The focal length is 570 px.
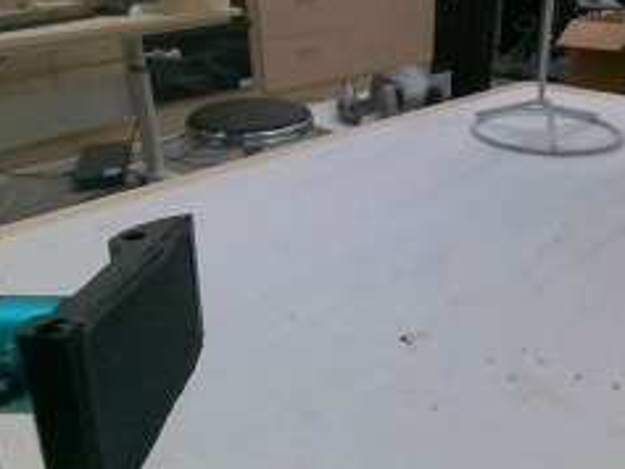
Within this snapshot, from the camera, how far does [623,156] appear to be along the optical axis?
0.45 meters

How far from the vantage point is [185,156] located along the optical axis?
99.28 inches

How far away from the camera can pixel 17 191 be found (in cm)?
225.0

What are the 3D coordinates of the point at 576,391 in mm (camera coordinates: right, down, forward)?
(105, 63, 220)

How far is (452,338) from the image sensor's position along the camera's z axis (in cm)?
25.6

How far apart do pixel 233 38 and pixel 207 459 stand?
2.91m

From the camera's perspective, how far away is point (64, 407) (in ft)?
0.22

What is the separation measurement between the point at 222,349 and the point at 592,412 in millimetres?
156

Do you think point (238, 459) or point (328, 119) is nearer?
point (238, 459)

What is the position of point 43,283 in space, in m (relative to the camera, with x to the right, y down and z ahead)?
(-0.144, 0.026, 0.324)

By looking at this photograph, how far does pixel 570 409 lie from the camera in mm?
212

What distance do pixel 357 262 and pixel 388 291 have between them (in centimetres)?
3.4

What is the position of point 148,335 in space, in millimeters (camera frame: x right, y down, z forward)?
(-23, 14, 83)

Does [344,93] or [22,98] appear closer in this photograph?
[22,98]

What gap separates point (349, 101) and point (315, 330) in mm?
2573

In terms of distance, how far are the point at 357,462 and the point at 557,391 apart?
8.6cm

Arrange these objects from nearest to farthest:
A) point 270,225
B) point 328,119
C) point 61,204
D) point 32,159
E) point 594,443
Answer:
point 594,443 < point 270,225 < point 61,204 < point 32,159 < point 328,119

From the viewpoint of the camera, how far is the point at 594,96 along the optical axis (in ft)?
2.07

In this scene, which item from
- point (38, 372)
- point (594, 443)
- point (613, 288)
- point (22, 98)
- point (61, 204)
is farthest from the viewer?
point (61, 204)

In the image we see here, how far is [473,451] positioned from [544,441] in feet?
0.09

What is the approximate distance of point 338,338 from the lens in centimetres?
26.3

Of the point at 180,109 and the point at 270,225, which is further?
the point at 180,109

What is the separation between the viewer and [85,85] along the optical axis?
6.220 feet
